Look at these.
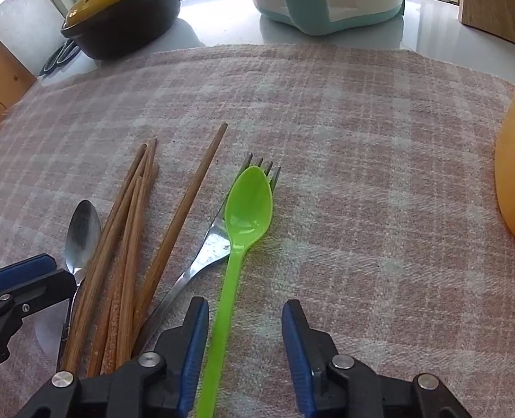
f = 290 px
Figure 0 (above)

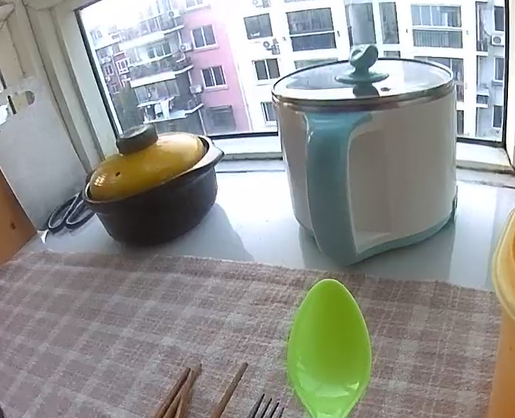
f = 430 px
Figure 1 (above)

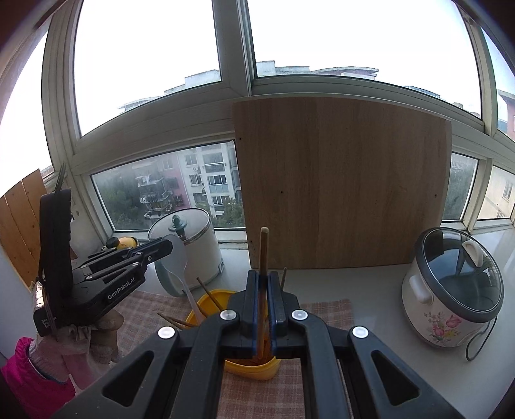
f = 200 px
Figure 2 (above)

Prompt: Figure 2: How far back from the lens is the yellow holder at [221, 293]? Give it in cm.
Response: 30.1 centimetres

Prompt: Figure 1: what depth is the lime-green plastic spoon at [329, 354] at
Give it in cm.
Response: 12.1 centimetres

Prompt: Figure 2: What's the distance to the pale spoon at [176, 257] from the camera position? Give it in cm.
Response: 22.9 centimetres

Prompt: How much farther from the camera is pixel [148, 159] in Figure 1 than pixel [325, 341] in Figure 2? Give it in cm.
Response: 41.8 centimetres

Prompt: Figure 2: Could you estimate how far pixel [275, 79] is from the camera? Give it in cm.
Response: 38.1 centimetres

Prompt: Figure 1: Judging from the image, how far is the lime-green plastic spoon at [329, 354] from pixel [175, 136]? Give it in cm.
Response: 44.4 centimetres

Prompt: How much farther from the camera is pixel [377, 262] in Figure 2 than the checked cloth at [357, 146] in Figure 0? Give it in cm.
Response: 30.3 centimetres

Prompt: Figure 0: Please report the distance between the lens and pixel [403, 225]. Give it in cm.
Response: 13.6 centimetres

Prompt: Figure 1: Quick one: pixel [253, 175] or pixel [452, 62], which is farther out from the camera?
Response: pixel [253, 175]

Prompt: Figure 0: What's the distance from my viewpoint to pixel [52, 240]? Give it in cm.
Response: 18.3 centimetres

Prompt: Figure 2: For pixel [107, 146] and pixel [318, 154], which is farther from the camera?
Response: pixel [107, 146]

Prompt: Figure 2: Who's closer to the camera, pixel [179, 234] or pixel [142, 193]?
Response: pixel [179, 234]

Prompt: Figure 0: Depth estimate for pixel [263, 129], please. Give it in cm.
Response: 18.6 centimetres

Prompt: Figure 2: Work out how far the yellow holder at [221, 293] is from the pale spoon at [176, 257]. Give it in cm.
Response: 10.9 centimetres

